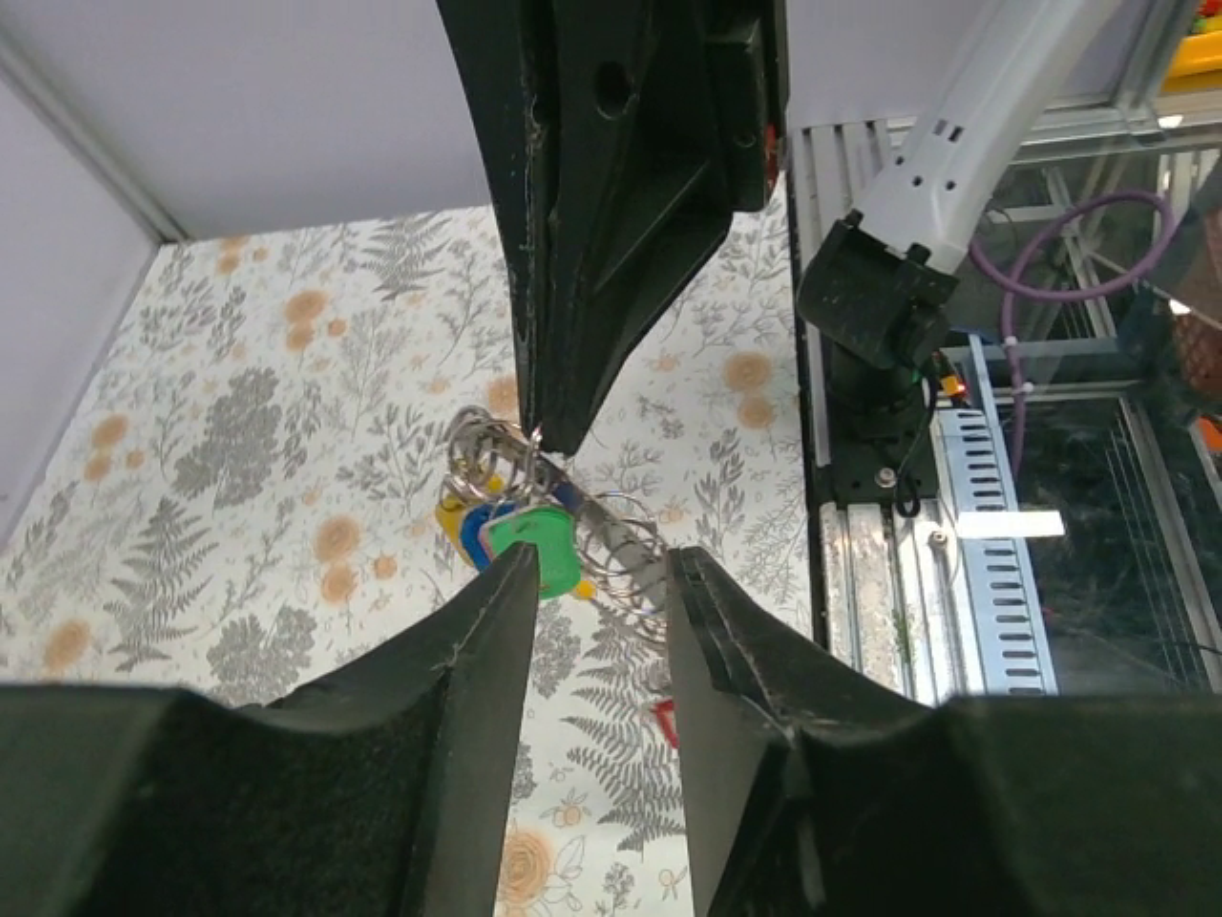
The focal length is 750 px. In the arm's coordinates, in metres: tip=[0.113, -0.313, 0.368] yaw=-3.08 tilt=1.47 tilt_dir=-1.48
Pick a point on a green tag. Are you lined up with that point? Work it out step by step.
Green tag: at (545, 526)
Where the gripper would land if lowered vertically: (724, 828)
Gap right in the picture ≈ -0.020 m
Gap up in the picture ≈ 0.024 m
Picture right, in the arm's axes = (cos(yaw), sin(yaw)) = (cos(-3.08), sin(-3.08)) = (-0.998, -0.062)
Picture up, in the arm's axes = (-sin(yaw), cos(yaw)) = (0.062, -0.998)
Move = gap right · picture right + gap up · picture up = -0.020 · (-0.998, -0.062) + 0.024 · (0.062, -0.998) = (0.021, -0.023) m
New position = tip + move = (0.113, -0.313) + (0.021, -0.023) = (0.134, -0.336) m
Length of the move = √(0.021² + (-0.023)²) = 0.031 m
Lined up (within 0.02 m)? 0.031 ≥ 0.02, so no
